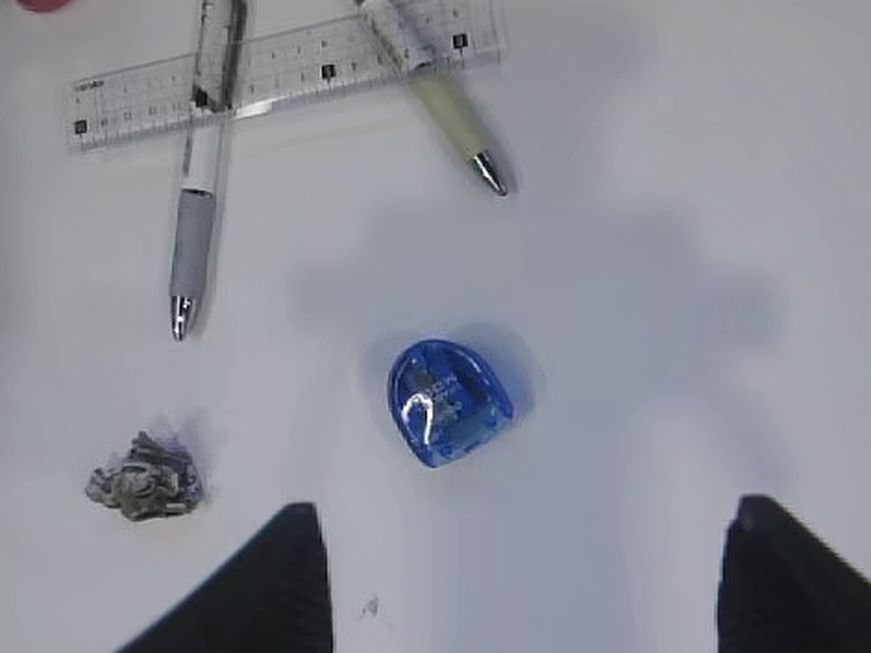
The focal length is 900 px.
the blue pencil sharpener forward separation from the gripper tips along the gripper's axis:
16.8 centimetres
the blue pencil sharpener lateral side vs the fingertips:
Left
